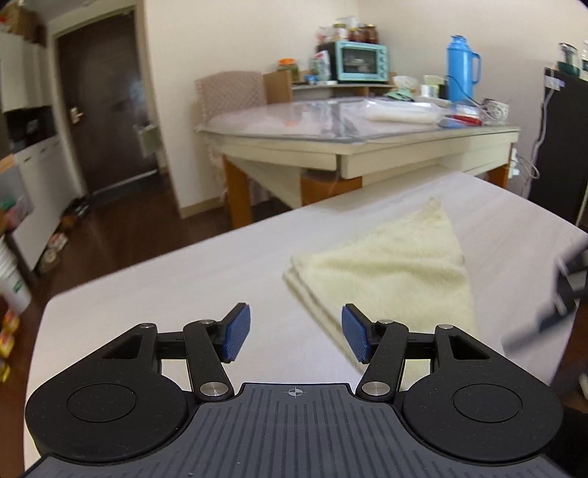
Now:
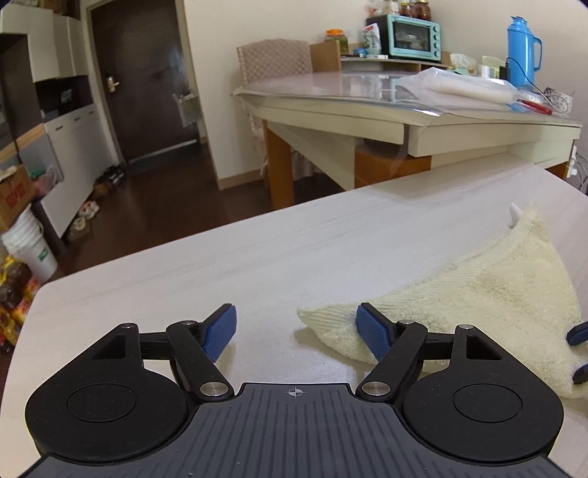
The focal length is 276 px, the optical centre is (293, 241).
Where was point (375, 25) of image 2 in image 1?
[325, 52]
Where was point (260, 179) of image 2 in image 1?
[221, 206]
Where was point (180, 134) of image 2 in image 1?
[141, 164]
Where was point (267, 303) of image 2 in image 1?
[239, 289]
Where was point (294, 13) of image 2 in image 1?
[249, 44]
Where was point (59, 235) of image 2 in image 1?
[31, 268]
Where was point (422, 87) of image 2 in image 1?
[358, 117]
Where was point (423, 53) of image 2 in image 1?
[370, 76]
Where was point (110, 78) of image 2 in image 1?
[74, 109]
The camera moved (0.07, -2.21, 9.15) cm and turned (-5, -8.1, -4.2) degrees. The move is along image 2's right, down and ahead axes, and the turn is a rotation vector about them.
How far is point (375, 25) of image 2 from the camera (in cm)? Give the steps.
Match in image 1: (325, 52)
Lens distortion: too large to triangulate
Depth: about 122.9 cm
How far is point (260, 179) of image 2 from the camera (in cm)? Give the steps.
Match in image 1: (221, 206)
Lens distortion: small
With the camera's turn undone = (221, 206) rotated by (5, 8.1, 4.2) degrees = (264, 179)
Shift in x = 264 - 260 = 4 px, too small to triangulate
Depth: about 183.7 cm
